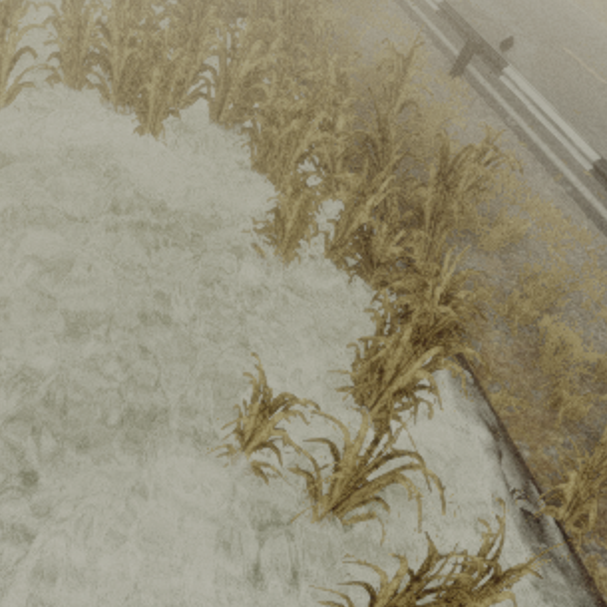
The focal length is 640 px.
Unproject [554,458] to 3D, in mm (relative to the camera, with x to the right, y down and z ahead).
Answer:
(2364, 1385, 6544)

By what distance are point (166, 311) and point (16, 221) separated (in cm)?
190

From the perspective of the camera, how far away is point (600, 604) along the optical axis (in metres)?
5.89

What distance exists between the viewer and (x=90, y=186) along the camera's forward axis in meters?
7.35

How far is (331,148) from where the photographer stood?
759 centimetres

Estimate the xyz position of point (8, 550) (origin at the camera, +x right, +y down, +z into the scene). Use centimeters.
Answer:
(-211, 169, 488)

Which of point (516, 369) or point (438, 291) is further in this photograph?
point (516, 369)

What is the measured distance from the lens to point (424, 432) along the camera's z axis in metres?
6.78

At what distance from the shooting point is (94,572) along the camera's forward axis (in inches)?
197

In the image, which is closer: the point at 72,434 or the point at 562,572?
the point at 72,434

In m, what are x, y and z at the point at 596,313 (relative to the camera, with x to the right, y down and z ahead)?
(3.59, 0.04, 8.16)

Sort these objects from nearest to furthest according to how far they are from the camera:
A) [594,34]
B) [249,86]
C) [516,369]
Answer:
1. [516,369]
2. [249,86]
3. [594,34]

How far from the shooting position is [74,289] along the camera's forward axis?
6393 mm

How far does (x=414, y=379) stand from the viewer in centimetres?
554

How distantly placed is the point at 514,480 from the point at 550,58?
10412mm

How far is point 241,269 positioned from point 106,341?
1.82 metres

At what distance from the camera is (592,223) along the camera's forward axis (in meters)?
9.54

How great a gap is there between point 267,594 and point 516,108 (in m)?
9.16

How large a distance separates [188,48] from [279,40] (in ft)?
4.49

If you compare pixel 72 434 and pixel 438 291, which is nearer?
pixel 72 434

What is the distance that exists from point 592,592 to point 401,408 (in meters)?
2.05

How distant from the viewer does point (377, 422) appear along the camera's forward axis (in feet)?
20.1

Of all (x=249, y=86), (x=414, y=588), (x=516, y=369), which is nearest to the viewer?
(x=414, y=588)
